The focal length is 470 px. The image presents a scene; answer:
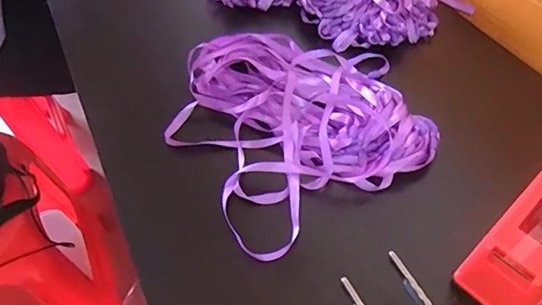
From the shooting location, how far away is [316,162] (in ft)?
1.54

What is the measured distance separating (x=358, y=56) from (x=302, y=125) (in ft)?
0.46

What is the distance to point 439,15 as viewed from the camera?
2.050 feet

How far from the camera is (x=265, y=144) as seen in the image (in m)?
0.50

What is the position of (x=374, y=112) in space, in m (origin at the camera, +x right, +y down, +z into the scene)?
(0.111, -0.044, 0.496)

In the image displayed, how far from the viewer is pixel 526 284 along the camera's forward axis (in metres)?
0.32

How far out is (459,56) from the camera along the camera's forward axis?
0.62 m

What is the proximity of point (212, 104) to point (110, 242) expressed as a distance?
85.7 cm

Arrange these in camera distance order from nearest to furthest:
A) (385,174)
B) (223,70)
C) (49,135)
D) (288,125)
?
(385,174) < (288,125) < (223,70) < (49,135)

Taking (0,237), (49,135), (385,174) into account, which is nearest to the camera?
(385,174)

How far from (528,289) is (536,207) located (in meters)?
0.07

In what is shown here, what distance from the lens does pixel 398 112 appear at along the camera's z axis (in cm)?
48.6

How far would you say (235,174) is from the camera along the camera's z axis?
466 mm

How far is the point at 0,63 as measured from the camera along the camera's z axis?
0.98 metres

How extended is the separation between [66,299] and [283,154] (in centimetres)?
66.8

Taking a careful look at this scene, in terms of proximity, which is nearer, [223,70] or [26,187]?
[223,70]

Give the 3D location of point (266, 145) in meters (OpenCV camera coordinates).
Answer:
(-0.004, -0.008, 0.498)

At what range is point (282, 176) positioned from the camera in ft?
1.50

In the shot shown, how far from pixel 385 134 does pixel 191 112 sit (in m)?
0.21

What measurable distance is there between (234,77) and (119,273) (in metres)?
0.79

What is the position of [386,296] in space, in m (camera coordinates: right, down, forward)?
(0.095, 0.118, 0.385)

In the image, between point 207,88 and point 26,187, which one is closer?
point 207,88

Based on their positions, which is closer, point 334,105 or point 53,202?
point 334,105
